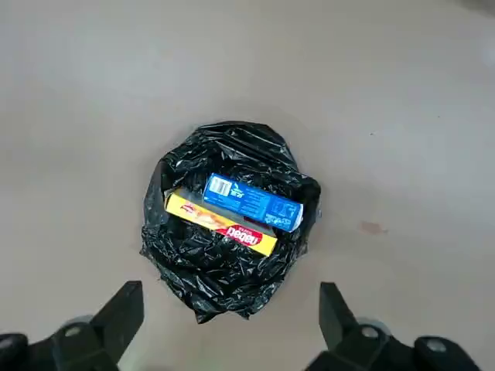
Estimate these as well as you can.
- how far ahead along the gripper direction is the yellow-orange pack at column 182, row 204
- 35.1 centimetres
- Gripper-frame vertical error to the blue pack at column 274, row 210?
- down: 3.8 centimetres
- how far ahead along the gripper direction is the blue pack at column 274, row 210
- 39.7 centimetres
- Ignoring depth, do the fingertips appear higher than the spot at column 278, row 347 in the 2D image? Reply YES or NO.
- YES
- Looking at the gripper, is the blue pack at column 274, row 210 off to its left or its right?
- right
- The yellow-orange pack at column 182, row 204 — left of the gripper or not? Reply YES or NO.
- YES
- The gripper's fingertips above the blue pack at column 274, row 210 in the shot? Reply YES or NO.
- NO
